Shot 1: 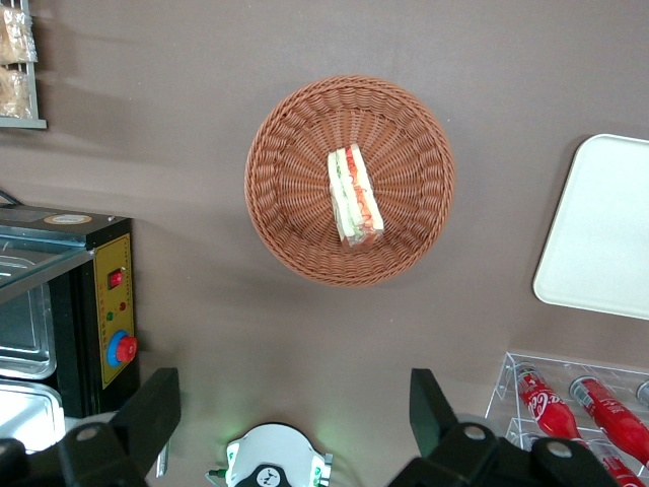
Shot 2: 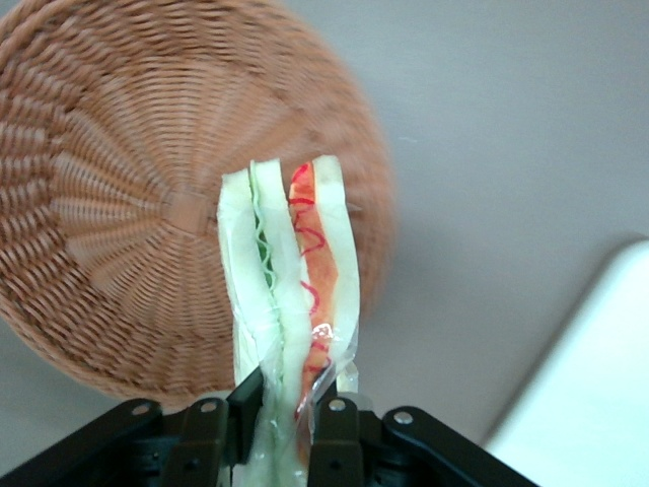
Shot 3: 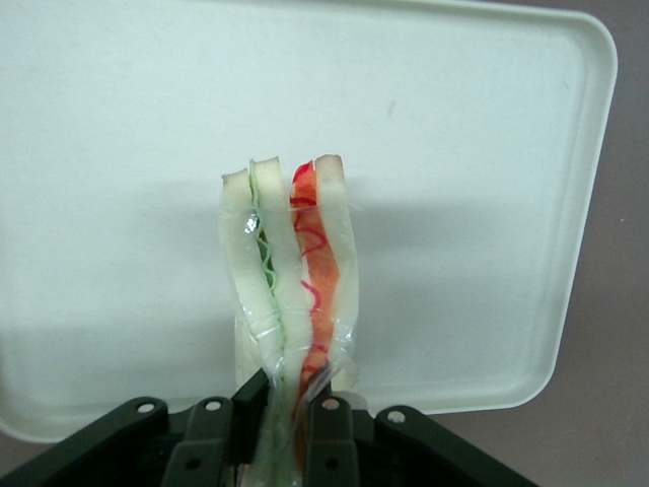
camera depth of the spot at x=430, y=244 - 0.26 meters
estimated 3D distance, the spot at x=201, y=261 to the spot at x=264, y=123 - 0.09 meters
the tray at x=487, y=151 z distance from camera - 0.25 meters
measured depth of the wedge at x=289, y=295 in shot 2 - 0.15 meters
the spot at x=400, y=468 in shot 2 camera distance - 0.11 meters
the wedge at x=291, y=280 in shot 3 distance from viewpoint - 0.15 meters
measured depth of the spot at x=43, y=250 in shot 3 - 0.22 meters
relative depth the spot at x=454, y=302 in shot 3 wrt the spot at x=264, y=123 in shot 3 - 0.05 meters
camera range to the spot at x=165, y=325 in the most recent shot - 0.25 meters
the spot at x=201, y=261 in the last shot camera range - 0.24 meters
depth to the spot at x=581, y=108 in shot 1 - 0.55 meters
